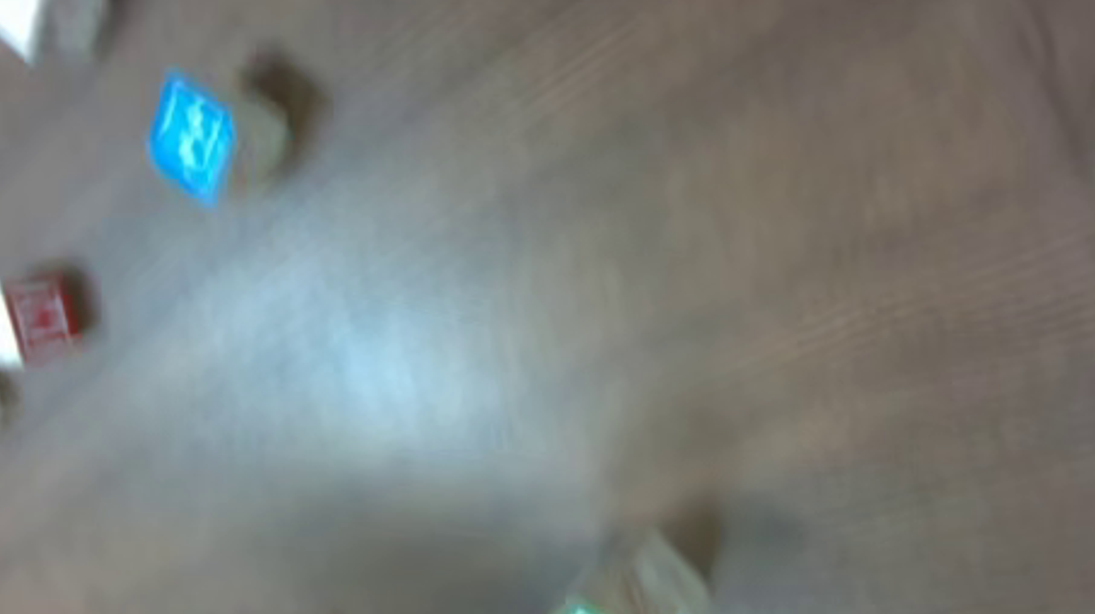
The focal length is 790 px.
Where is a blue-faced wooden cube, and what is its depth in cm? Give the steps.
Location: (194, 129)
Opposite edges: (179, 184), (205, 94)
Span in the image = sqrt((205 - 179)^2 + (184 - 94)^2) = 94 px
Real span ≈ 3.1 cm
Depth = focal length * real span / span in the image = 790 * 3.1 / 94 = 26.1 cm
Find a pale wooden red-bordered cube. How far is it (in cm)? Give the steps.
Location: (18, 313)
Opposite edges: (14, 280), (25, 364)
Span in the image = sqrt((25 - 14)^2 + (364 - 280)^2) = 85 px
Real span ≈ 3.6 cm
Depth = focal length * real span / span in the image = 790 * 3.6 / 85 = 33.5 cm
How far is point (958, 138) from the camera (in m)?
0.20
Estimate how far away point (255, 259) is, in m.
0.30
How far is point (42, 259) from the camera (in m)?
0.35
